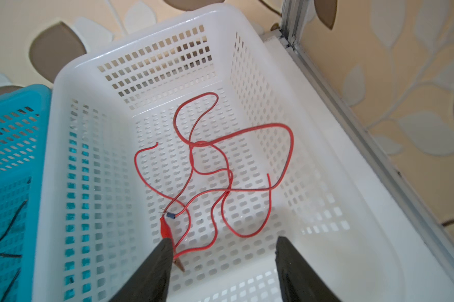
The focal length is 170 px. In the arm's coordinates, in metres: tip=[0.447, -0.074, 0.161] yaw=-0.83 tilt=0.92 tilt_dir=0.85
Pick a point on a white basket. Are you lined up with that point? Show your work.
White basket: at (121, 89)
Spot straight below the gripper: (238, 244)
Error right in the image ≈ -0.180 m
Error up in the image ≈ 0.211 m
Image right, in the arm's axes = (cos(yaw), sin(yaw)) = (cos(-0.83), sin(-0.83)) = (0.675, -0.738)
Image up, in the arm's axes = (-sin(yaw), cos(yaw)) = (0.738, 0.675)
Move = error right × image right + error up × image up = -0.180 × (0.675, -0.738) + 0.211 × (0.738, 0.675) = (0.034, 0.275) m
New position = tip + move = (0.447, -0.074) + (0.034, 0.275) = (0.481, 0.201) m
Length of the move = √(0.034² + 0.275²) = 0.277 m
Lined up (within 0.02 m)? 0.277 ≥ 0.02, so no
